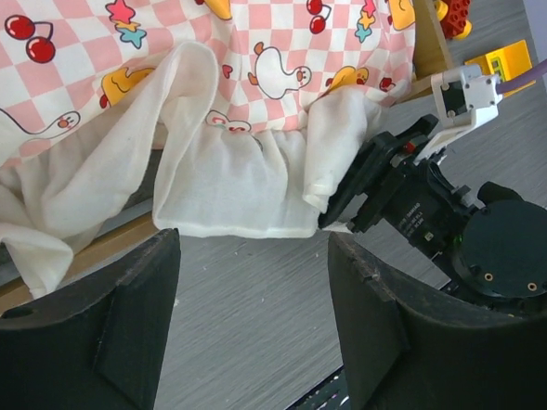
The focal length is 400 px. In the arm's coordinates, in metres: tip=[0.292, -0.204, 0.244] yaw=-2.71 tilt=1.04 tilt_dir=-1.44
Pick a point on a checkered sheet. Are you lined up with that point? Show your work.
Checkered sheet: pixel (11, 47)
Where the gripper would land if lowered vertically: (139, 231)
Offset right in the image: about -0.088 m
Offset up in the image: about 0.087 m
Image right, in the arm's axes = (cos(yaw), sin(yaw)) = (cos(-2.71), sin(-2.71)) = (-0.908, -0.418)
Image up, in the arm's axes = (-sin(yaw), cos(yaw)) = (0.418, -0.908)
Move = offset right * image right + offset up * image up = -0.088 * (-0.908, -0.418) + 0.087 * (0.418, -0.908) = (0.116, -0.042) m
New position = tip + move = (0.292, -0.204) + (0.116, -0.042) = (0.408, -0.246) m
Length of the move = sqrt(0.116^2 + (-0.042)^2) = 0.123 m
Lined up (within 0.02 m)? 0.123 >= 0.02, so no
